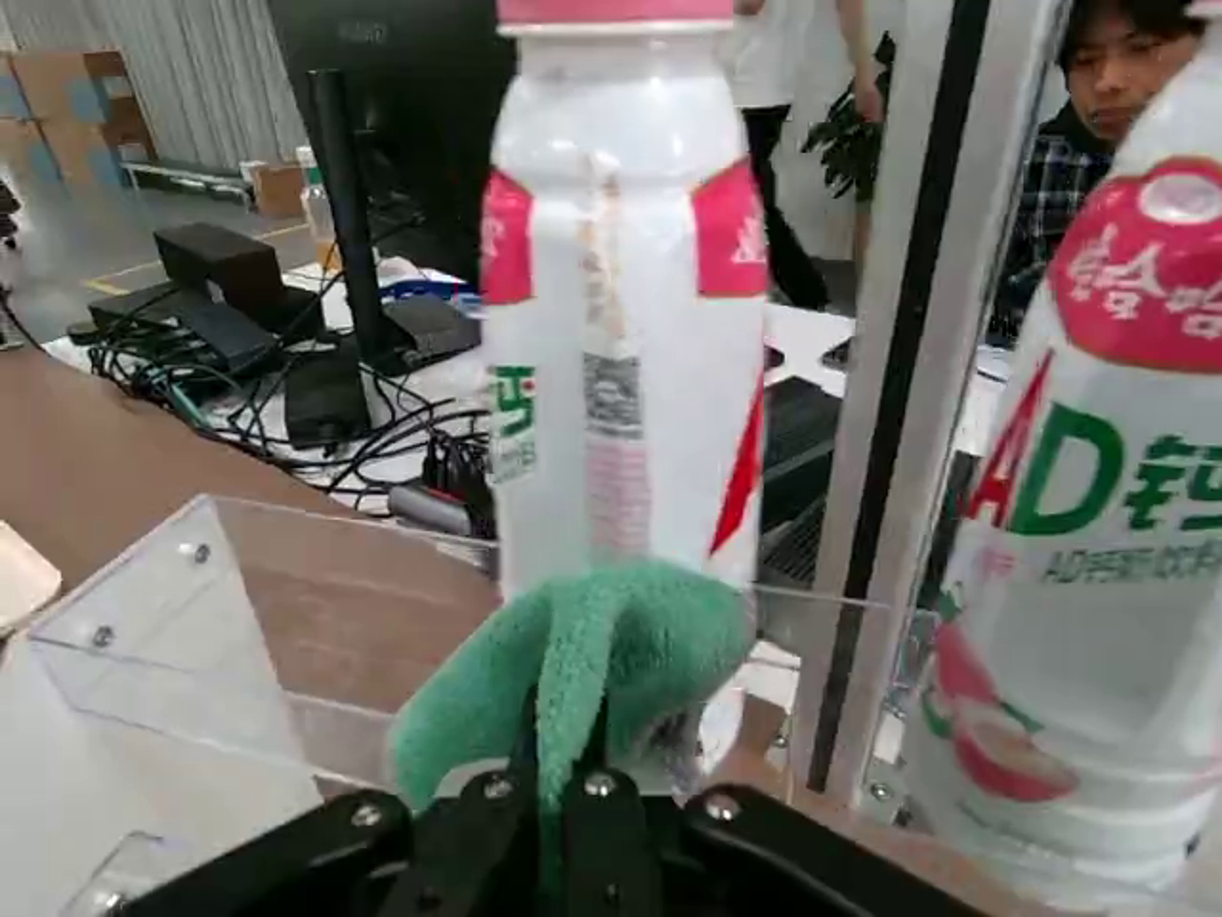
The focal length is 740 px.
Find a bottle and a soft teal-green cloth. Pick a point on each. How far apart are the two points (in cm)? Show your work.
Bottle: pixel (625, 249), depth ≈ 12.2 cm
Soft teal-green cloth: pixel (652, 635), depth ≈ 14.8 cm
Difference in the image plane ≈ 7.0 cm
Depth difference = 14.8 − 12.2 = 2.6 cm
Total distance = √(difference in the image plane² + depth difference²) = √(7.0² + 2.6²) = 7.5 cm
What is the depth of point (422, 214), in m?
0.875
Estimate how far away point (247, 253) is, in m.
0.919
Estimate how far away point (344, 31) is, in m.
0.806
